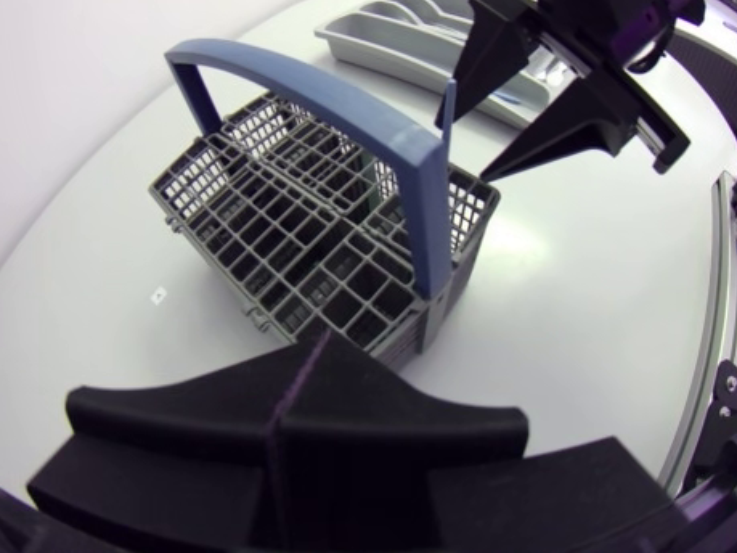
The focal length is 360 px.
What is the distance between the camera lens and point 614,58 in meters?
0.124

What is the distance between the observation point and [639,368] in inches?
10.02

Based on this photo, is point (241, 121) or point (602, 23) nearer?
point (602, 23)

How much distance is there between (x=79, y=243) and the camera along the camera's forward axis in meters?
0.390

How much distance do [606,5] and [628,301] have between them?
0.882 feet

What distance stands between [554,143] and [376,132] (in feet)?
0.326

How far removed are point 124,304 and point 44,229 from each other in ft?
0.949

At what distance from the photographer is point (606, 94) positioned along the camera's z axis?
127mm

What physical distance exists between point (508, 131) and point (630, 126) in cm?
28.5

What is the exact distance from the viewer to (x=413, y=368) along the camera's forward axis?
285 millimetres

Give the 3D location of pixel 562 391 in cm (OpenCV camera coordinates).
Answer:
(16.0, 9.7, 26.0)

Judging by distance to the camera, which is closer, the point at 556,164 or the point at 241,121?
the point at 241,121

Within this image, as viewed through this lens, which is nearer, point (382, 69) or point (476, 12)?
point (476, 12)

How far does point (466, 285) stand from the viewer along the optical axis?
309mm

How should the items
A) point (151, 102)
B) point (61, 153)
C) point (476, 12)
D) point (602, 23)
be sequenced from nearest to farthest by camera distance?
point (602, 23)
point (476, 12)
point (61, 153)
point (151, 102)

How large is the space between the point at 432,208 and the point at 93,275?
43.2 cm

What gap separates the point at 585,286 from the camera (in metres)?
0.296

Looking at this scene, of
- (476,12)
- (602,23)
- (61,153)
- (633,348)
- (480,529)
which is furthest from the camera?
(61,153)

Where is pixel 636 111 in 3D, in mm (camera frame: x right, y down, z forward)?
(129, -73, 124)

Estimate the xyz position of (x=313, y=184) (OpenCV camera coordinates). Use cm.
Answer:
(-3.6, -6.0, 23.1)

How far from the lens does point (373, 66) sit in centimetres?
45.9

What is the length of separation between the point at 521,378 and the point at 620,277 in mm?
148

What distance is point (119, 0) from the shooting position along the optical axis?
1.191 feet
